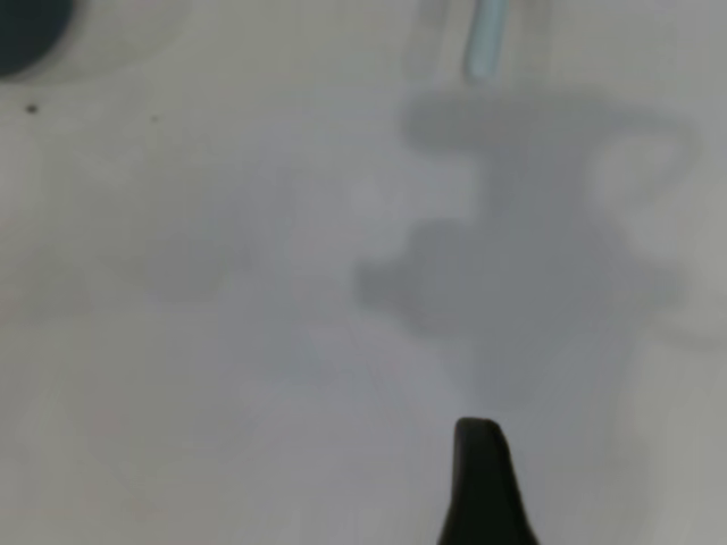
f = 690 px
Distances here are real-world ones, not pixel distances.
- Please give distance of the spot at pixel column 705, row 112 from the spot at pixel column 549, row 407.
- Somewhere around 6.5 inches.
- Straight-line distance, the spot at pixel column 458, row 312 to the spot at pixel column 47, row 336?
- 8.4 inches or so.
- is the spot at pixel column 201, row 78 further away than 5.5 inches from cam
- yep
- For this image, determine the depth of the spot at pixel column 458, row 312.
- About 14.0 inches from the camera.
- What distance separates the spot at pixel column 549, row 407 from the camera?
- The depth is 14.2 inches.
